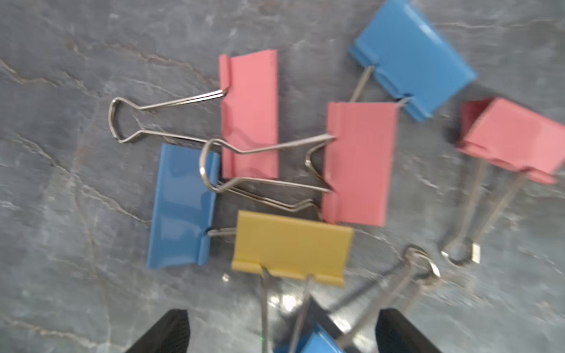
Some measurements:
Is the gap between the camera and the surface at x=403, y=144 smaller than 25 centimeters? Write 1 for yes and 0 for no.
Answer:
1
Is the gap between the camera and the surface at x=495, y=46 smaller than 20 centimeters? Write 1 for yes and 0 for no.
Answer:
1
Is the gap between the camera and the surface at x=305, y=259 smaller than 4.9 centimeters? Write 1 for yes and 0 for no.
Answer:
0
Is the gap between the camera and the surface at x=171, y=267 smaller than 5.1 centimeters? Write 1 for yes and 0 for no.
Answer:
0
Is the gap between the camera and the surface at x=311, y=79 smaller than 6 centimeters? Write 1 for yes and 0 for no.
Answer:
0
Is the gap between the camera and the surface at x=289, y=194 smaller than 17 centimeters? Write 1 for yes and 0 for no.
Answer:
1
